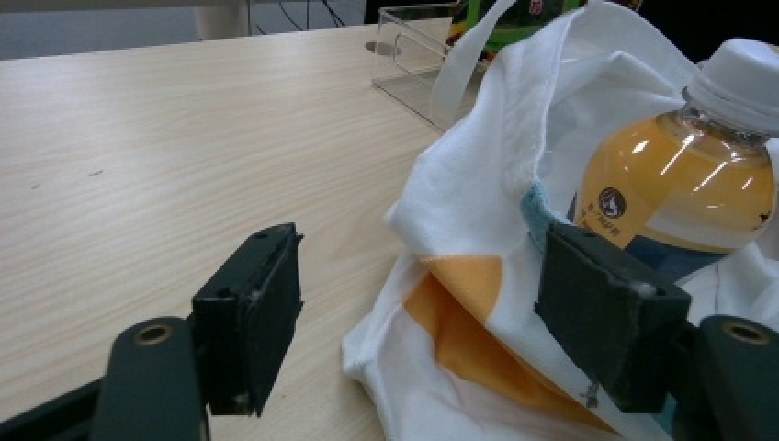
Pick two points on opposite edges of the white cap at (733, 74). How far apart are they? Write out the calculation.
True size ≈ 2.5 cm
Opposite edges: (733, 39), (733, 122)
Apparent size = 122 - 39 = 83 px
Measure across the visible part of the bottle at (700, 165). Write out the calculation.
True size ≈ 5.0 cm
Opposite edges: (659, 114), (756, 234)
Apparent size = √((756 - 659)² + (234 - 114)²) = 154 px
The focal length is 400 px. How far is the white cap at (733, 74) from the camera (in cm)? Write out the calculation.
Depth = focal length × true size / apparent size = 400 × 2.5 / 83 = 12.0 cm
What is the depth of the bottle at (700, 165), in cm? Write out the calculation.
Depth = focal length × true size / apparent size = 400 × 5.0 / 154 = 13.0 cm
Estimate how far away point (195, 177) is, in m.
0.287
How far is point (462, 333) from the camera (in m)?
0.207
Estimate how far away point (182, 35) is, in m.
1.992
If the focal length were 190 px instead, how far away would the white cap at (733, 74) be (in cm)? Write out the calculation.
Depth = focal length × true size / apparent size = 190 × 2.5 / 83 = 5.7 cm
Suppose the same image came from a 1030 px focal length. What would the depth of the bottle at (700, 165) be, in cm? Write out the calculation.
Depth = focal length × true size / apparent size = 1030 × 5.0 / 154 = 33.4 cm
